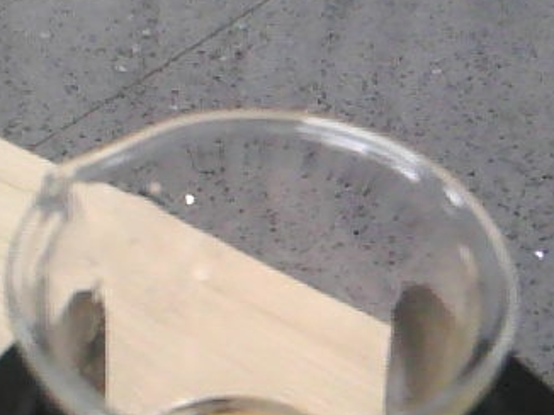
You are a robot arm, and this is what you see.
- Is it the case that the surface at x=316, y=148 lies farther from the camera than the surface at x=508, y=187? Answer yes or no.
= no
- How far is the surface at x=163, y=289 from where the picture was taken (cm)? Leave out the unit.
= 10.9
- Please give distance of the surface at x=508, y=187 from the surface at x=90, y=346. Answer in cm. Leave out the unit.
= 23.2
- does the surface at x=495, y=121 sit closer to the lens than the surface at x=90, y=346 does
Answer yes or no.
= no
- which is deeper the surface at x=102, y=176 or the surface at x=532, y=198
= surface at x=532, y=198
- Estimate, in the real 3D scene, the distance from the surface at x=316, y=148 to the surface at x=163, y=289. Answer in cm. Leave out the unit.
= 2.9
